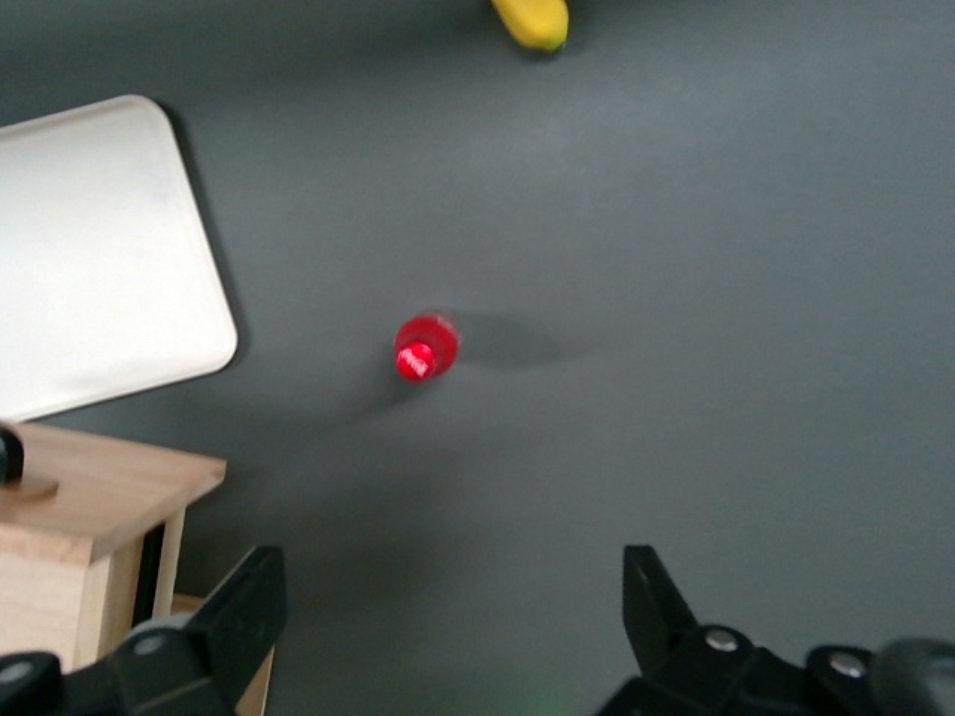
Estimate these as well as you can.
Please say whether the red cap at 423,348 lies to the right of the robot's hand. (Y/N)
N

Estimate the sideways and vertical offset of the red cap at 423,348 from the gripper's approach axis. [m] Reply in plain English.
The alignment correction needed for the red cap at 423,348 in the end effector's frame is 0.035 metres left and 0.028 metres up.

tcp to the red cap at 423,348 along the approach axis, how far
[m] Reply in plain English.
The red cap at 423,348 lies ahead of the gripper tips, along the gripper axis, by 0.262 metres.

